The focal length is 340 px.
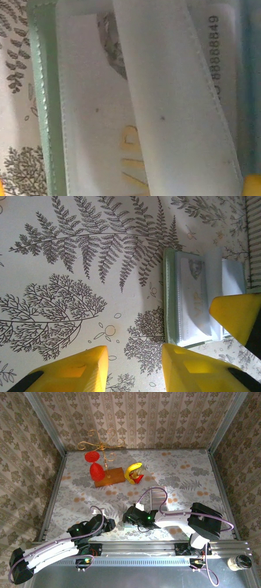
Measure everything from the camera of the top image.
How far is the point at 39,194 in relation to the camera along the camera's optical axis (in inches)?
5.88

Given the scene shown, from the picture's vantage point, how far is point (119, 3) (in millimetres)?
100

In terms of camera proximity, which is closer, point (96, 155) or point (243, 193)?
point (243, 193)

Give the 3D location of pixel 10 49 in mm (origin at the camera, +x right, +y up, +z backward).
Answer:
(-51, 21, -143)

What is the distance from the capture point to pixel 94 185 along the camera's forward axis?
121 mm

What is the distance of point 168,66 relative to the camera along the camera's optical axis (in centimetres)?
9.3

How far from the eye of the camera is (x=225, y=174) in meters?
0.098

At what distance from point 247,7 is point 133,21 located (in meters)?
0.031

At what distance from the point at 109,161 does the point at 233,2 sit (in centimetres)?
6.3

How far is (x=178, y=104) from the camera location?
94 millimetres

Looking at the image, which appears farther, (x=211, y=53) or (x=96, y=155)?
(x=96, y=155)

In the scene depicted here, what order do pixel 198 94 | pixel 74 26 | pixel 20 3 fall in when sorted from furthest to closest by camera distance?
1. pixel 20 3
2. pixel 74 26
3. pixel 198 94

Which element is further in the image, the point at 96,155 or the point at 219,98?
the point at 96,155

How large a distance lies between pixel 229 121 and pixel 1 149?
10.6cm

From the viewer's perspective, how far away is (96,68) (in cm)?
11.2

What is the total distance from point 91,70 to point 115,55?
1.1 centimetres

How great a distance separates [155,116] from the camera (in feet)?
0.321

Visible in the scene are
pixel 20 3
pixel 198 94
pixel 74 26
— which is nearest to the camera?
pixel 198 94

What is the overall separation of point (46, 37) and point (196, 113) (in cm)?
6.3

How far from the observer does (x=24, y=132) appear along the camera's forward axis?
148 mm

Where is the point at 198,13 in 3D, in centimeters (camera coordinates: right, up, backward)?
(1.9, 2.4, -9.5)

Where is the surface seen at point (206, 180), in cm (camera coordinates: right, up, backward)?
(2.1, -2.3, -9.9)

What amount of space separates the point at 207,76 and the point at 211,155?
0.85 inches
